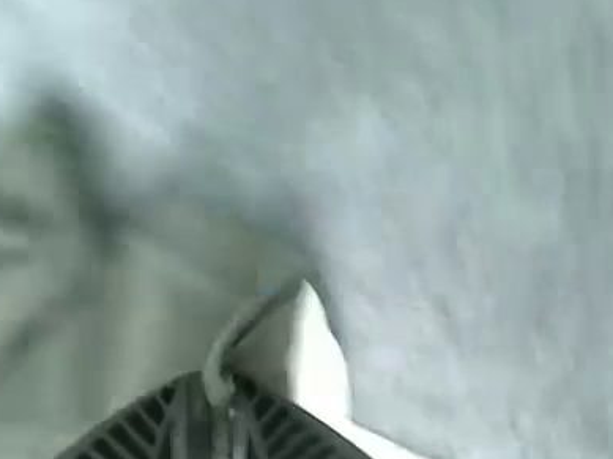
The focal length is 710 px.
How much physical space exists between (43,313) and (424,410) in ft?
0.39

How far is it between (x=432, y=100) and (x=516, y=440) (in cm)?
10.4

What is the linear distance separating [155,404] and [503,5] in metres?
0.14

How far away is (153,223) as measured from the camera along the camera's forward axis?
209mm

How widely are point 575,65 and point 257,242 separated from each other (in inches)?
3.84

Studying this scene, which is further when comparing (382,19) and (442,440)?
(442,440)

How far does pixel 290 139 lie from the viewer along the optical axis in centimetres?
20.5

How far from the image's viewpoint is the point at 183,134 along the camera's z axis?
20.6cm

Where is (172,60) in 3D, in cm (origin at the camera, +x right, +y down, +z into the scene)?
(-3.8, -4.8, 20.2)

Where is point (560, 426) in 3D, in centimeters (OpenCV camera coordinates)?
(7.5, 5.9, 21.5)

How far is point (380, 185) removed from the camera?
0.674 feet

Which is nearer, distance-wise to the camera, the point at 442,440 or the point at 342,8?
the point at 342,8

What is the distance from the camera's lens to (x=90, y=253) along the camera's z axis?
20.2 centimetres

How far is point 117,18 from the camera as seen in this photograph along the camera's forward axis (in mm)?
200

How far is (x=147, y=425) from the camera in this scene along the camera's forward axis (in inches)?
4.34

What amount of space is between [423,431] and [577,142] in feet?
0.31

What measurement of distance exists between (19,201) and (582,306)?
0.17m

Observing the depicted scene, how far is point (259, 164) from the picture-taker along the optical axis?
207 millimetres

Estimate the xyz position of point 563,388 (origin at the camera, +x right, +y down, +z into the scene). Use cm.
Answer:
(7.5, 4.7, 21.3)

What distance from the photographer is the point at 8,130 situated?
0.686ft
